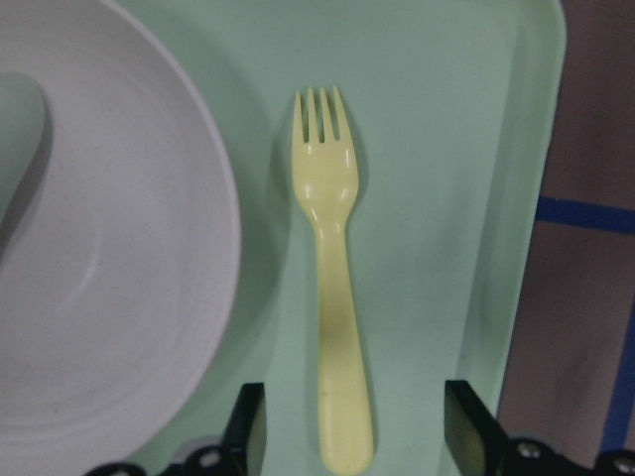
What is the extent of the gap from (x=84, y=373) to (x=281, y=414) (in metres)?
0.086

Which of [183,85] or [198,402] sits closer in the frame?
[183,85]

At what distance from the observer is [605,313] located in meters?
0.192

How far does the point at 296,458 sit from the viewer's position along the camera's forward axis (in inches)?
7.72

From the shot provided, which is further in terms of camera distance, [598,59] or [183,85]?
[598,59]

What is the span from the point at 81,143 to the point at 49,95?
2.2 cm

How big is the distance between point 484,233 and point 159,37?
158 mm

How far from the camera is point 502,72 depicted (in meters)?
0.188

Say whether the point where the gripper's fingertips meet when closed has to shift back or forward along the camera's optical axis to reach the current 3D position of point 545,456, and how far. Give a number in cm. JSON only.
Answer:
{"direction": "back", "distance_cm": 5.4}

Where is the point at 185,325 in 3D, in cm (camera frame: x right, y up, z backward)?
(-5.6, -3.6, -19.2)

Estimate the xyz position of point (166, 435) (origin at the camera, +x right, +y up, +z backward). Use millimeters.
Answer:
(-66, -84, -197)

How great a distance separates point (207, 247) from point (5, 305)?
94 mm

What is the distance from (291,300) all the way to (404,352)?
0.171 feet

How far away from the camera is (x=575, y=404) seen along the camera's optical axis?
194 millimetres

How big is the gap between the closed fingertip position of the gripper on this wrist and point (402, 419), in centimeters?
4.4

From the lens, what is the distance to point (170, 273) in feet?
0.635

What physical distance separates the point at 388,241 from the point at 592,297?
0.088 m

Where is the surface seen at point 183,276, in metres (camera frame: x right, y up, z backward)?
(-0.057, -0.015, -0.193)

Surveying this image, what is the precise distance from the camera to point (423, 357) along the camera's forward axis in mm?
193

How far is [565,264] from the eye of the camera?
0.191 m

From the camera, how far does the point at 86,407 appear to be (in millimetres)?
196

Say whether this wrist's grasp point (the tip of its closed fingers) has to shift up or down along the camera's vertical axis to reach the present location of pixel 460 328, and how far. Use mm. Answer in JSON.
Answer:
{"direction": "up", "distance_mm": 21}

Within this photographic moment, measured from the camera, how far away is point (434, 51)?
18.9 cm

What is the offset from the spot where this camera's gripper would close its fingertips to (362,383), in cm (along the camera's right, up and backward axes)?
(0.6, -0.2, -3.2)

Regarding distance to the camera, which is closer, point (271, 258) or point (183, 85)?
point (183, 85)
